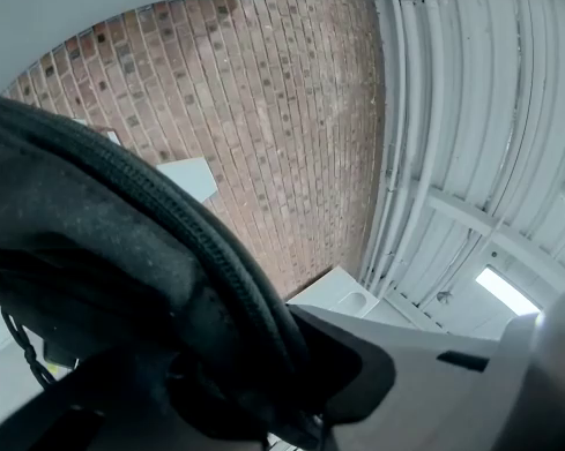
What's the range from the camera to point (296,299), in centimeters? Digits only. 161
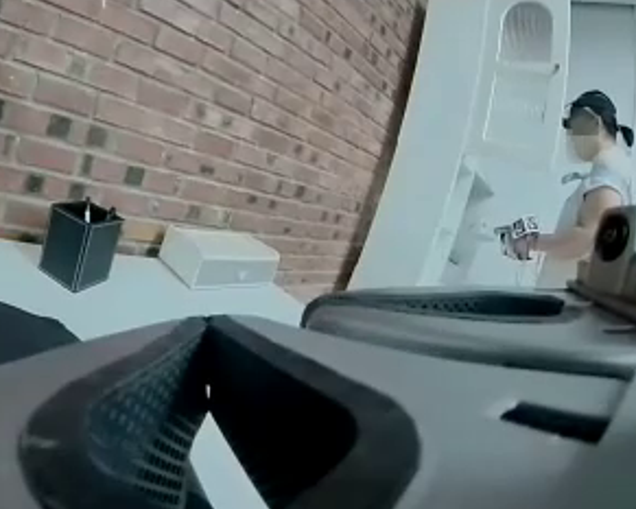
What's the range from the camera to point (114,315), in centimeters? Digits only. 43
